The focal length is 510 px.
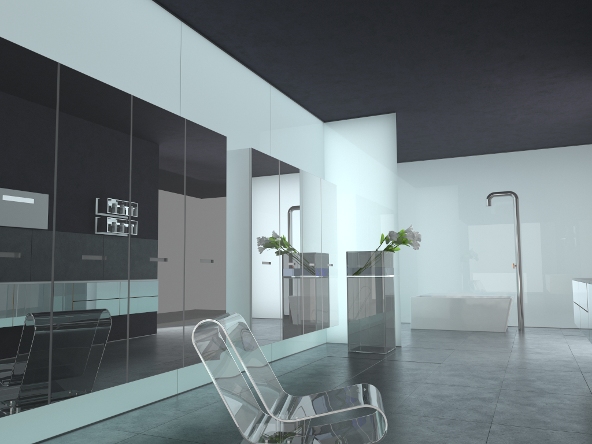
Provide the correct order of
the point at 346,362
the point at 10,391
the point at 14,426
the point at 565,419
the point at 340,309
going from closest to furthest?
the point at 10,391
the point at 14,426
the point at 565,419
the point at 346,362
the point at 340,309

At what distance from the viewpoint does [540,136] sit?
998 cm

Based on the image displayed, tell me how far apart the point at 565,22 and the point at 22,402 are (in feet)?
19.7

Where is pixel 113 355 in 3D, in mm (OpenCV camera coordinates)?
(-1326, 888, 3728)

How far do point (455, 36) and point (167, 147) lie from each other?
348 cm

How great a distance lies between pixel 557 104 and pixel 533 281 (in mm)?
4188

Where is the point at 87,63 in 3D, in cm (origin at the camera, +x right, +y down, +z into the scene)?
(-168, -136, 413)

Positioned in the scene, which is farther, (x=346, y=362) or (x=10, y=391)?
(x=346, y=362)

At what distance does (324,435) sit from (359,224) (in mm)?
5230

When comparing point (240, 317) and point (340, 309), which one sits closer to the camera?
point (240, 317)

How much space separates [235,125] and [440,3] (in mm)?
2625

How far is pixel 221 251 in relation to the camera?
16.6ft

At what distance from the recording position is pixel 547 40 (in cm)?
582

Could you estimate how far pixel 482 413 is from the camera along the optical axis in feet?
13.9

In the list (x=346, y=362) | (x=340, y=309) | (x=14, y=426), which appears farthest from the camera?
(x=340, y=309)

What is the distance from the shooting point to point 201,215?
15.7ft

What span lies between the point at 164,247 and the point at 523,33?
4510 mm

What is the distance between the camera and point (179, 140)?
14.9ft

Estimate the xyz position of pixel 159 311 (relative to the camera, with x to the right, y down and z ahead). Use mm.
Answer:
(-1120, 645, 4201)

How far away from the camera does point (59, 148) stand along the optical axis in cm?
337

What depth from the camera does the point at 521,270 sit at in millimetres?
10266

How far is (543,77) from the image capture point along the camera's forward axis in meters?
6.95

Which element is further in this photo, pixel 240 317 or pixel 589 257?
pixel 589 257
